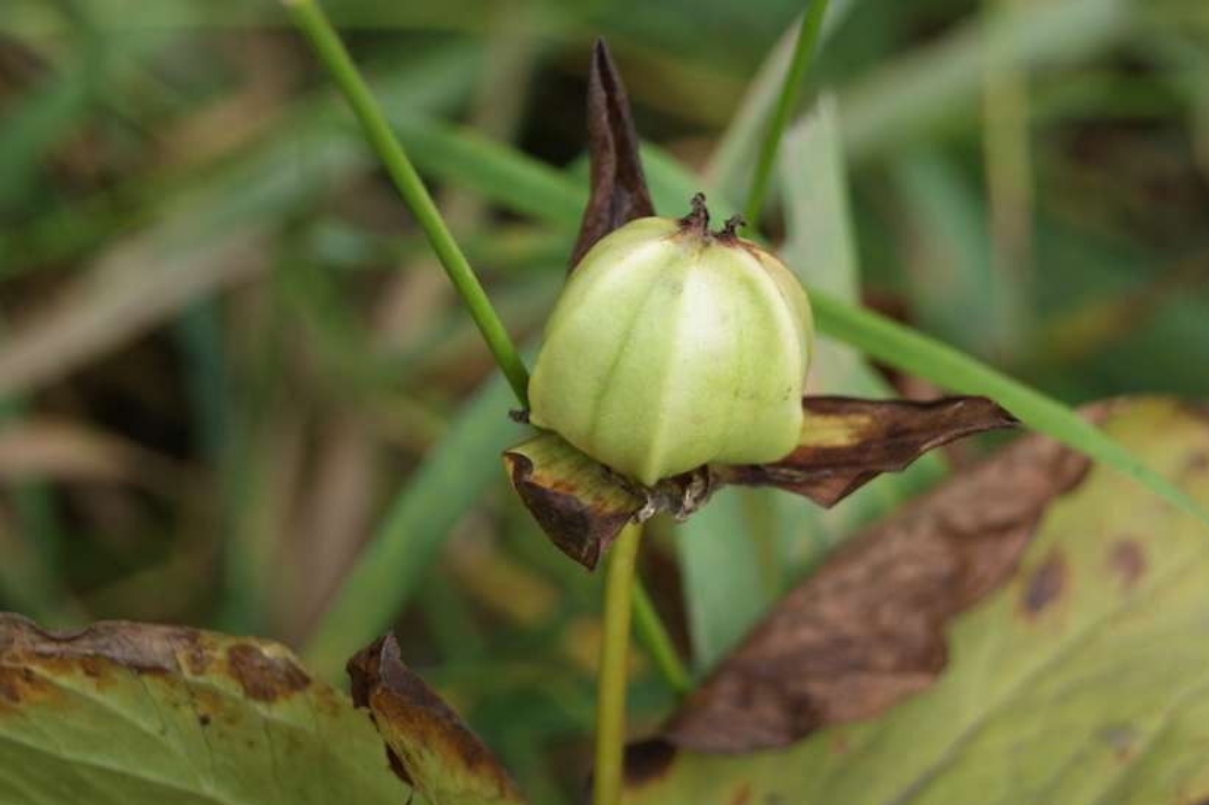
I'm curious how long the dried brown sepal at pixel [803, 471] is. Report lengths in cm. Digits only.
3.1
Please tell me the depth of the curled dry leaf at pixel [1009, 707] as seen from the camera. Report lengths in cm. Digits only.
19.3
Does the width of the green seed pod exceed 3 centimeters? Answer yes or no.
No
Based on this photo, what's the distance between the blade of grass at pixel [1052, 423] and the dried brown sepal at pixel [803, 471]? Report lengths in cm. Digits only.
2.6
